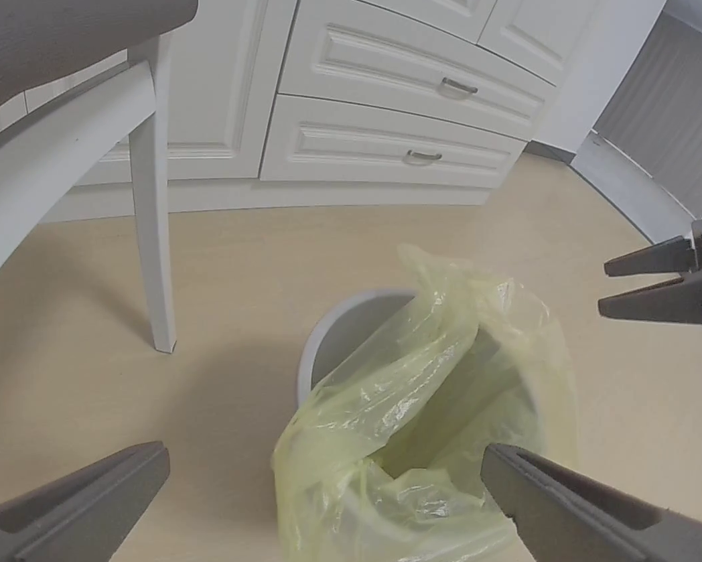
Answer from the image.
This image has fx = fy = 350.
Query: How far from the point at (x=541, y=409) is the point at (x=153, y=408) in cm? Return JSON.
Result: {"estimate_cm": 44.7}
Query: Looking at this photo, is the point at (x=153, y=408) farther from the camera than the point at (x=90, y=55)? Return JSON.
Result: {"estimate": true}
Query: What distance separates the point at (x=368, y=271) from the camera in cm? Return JSON.
Result: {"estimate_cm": 71.7}
Query: How much is the distance from the point at (x=305, y=373) to the point at (x=90, y=55) in cm? Return JSON.
Result: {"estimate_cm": 22.6}
Query: Is the distance from the camera to the point at (x=520, y=233) smaller than the distance from the camera to the point at (x=305, y=373)? Return JSON.
Result: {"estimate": false}
Query: Between the point at (x=368, y=271) and the point at (x=520, y=233), how far is it in cm? Return JSON.
Result: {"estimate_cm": 68.6}
